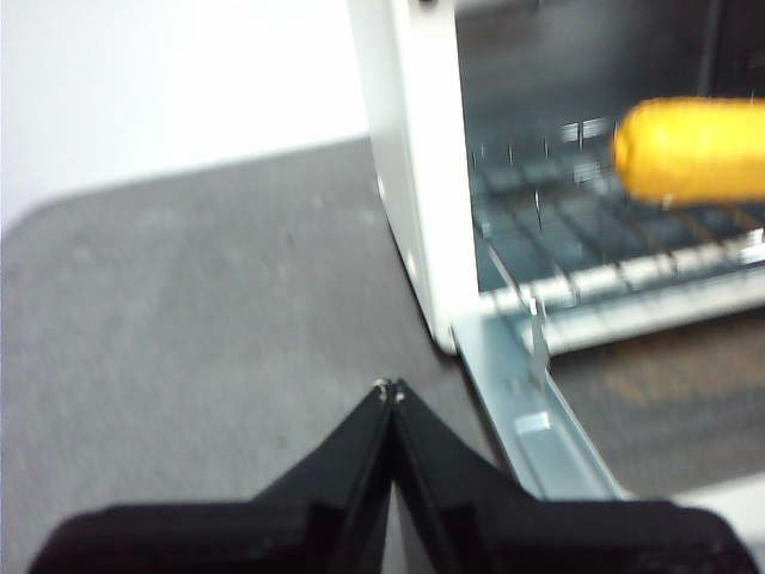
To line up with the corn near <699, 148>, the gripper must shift right.
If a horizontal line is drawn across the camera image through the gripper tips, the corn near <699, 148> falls above it.
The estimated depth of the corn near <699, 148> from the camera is 25 centimeters.
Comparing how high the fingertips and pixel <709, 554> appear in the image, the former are higher.
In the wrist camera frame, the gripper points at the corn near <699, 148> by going up.
